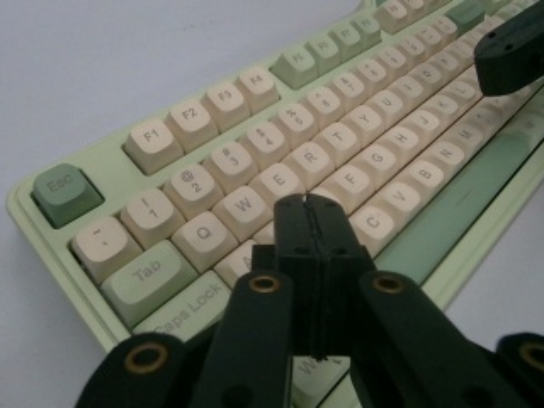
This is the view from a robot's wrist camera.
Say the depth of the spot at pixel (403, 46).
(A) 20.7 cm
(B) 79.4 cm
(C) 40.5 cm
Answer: A
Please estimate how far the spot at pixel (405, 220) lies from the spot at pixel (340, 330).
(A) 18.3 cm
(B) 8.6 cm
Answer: B
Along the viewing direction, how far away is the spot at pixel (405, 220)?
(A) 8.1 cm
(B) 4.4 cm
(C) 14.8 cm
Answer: C
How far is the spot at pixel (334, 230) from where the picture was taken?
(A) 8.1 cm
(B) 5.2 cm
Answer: A
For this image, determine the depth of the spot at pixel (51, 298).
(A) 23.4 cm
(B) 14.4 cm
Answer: B
